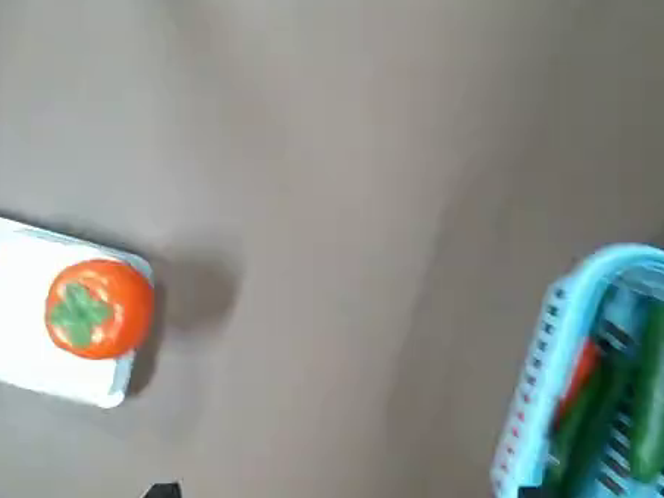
Taking max over x of the image's centre point and the tomato at [97, 310], which would be picked, the object or the centre?
the centre
The tomato at [97, 310] would fall on which page of a book spread, right or left, if the image is printed as-is?
left
